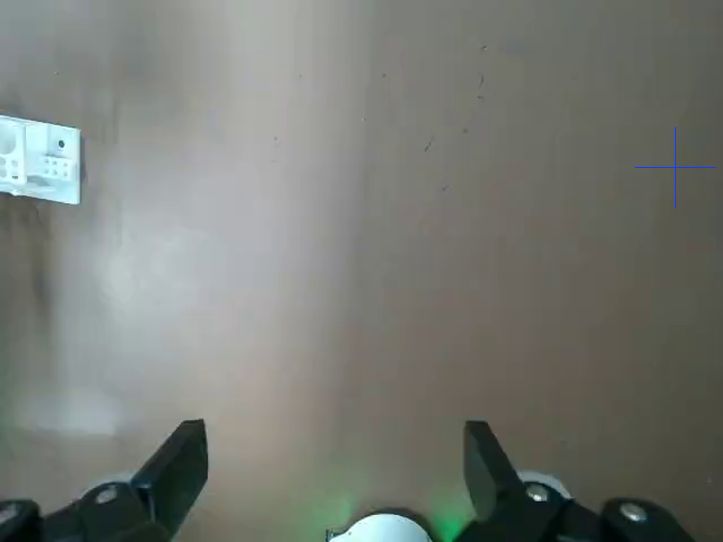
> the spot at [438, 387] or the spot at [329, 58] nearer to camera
the spot at [329, 58]
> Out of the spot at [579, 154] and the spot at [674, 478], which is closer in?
the spot at [579, 154]
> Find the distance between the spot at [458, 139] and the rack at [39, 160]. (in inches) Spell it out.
twenty-one inches
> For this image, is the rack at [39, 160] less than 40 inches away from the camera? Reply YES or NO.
YES
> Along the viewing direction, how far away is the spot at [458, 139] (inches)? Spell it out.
twenty-one inches
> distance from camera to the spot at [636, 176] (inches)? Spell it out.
twenty-one inches
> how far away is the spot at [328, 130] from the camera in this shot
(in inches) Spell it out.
twenty-one inches
